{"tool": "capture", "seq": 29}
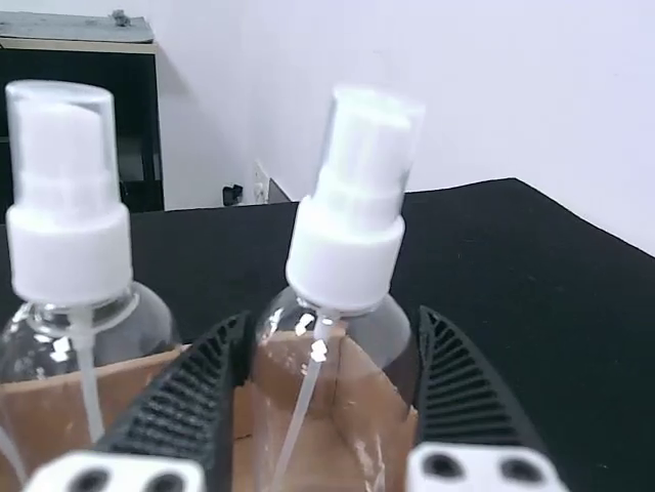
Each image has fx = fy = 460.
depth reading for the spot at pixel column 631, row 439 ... 22.3 centimetres
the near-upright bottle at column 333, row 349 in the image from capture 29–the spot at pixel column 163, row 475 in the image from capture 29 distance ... 4.4 centimetres
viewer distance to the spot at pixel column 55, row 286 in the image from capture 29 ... 9.8 centimetres
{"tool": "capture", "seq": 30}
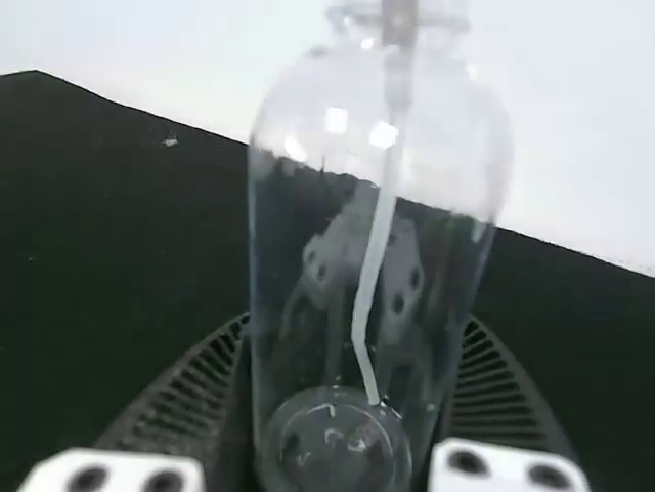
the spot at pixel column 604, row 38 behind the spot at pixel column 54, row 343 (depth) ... 3.2 centimetres
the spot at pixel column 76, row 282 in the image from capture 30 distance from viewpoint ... 17.7 centimetres
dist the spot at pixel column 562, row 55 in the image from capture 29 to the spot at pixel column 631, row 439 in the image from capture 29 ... 34.7 centimetres
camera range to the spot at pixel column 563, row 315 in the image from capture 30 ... 17.4 centimetres
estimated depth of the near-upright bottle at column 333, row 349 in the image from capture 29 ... 10.6 centimetres
